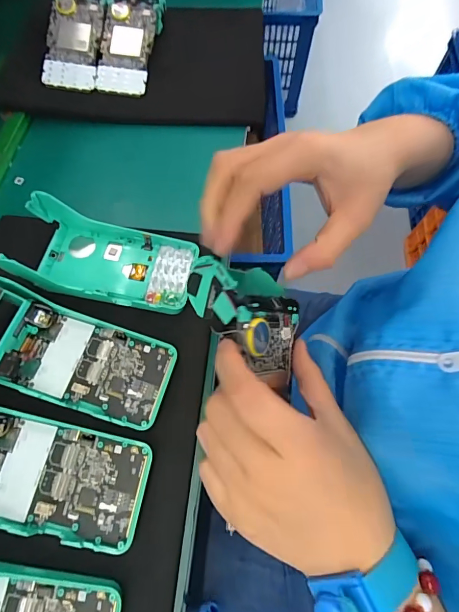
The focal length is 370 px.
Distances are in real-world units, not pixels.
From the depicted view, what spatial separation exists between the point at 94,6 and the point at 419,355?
0.562m

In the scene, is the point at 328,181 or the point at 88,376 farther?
the point at 88,376

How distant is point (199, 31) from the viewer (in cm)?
51.5

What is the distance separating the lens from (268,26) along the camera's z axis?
3.742 ft

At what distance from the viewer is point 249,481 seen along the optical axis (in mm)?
204

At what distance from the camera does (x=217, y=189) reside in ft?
0.760

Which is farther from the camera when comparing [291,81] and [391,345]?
[291,81]

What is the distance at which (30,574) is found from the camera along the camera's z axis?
10.21 inches

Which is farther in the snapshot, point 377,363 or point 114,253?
point 114,253

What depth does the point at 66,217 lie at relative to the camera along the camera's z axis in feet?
1.171

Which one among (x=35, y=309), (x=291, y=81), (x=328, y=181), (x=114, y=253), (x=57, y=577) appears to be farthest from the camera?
(x=291, y=81)

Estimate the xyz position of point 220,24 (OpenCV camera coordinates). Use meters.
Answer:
(-0.015, -0.420, 0.518)

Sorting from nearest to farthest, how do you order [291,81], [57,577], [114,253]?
[57,577] → [114,253] → [291,81]

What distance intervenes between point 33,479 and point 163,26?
1.958 ft

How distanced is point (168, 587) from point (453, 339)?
25.3cm

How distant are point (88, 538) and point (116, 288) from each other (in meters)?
0.201

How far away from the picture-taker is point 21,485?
0.933 ft

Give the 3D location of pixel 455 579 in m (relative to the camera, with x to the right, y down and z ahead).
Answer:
(0.119, 0.144, 0.214)

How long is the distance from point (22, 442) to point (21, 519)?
0.174 feet

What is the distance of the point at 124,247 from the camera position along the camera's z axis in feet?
1.214

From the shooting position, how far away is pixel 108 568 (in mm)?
266

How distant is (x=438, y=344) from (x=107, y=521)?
0.257 metres

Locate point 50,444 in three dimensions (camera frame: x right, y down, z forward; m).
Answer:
(-0.144, 0.110, 0.295)
